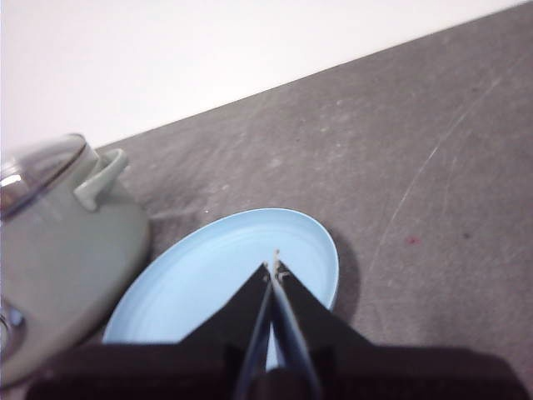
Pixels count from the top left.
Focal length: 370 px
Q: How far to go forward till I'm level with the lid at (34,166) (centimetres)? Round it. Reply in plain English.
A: Only counting the approach direction, the lid at (34,166) is forward of the fingertip plane by 32 centimeters.
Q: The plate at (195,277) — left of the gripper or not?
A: Yep
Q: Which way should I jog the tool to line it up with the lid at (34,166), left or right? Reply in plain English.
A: From the hand's current position, the lid at (34,166) is to the left.
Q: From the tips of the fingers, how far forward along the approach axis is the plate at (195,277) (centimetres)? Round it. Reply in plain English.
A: Along where the gripper points, the separation between its tips and the plate at (195,277) is 19 centimeters.
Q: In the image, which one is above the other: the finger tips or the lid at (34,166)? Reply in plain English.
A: In the image, the lid at (34,166) is above the finger tips.
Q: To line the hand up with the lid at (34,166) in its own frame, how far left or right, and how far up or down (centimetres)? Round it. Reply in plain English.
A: The in-plane displacement from the gripper axis to the lid at (34,166) amounts to 29 centimeters left and 5 centimeters down.
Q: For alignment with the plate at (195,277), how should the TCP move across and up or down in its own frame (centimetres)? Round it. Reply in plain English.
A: The alignment correction needed for the plate at (195,277) in gripper coordinates is 7 centimeters left and 13 centimeters down.
